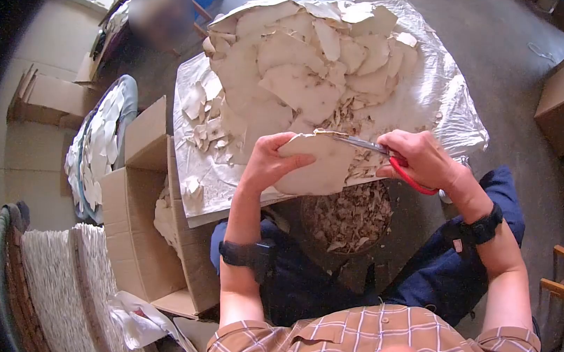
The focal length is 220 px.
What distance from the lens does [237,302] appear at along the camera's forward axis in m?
0.303

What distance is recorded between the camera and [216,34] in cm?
36.4

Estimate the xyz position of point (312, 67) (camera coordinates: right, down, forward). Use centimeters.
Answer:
(5.3, -21.3, 37.9)

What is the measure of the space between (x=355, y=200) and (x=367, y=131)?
278 millimetres

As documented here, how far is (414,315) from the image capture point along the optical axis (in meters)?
0.207

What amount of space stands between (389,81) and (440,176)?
9.92 inches

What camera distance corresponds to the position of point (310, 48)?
35.8 cm

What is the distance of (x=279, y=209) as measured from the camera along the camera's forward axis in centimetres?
75.3

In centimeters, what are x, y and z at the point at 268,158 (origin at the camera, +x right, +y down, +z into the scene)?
(-1.9, -2.4, 30.0)

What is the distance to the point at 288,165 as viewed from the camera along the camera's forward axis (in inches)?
11.95

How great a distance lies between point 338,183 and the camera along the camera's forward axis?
34.8 centimetres

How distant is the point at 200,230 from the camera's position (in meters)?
0.627

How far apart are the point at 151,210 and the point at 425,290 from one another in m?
1.068

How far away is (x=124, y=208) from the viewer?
77.1 centimetres

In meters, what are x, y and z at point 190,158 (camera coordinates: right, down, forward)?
(-0.281, -0.058, 0.617)

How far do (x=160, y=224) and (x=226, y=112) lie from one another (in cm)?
66.5
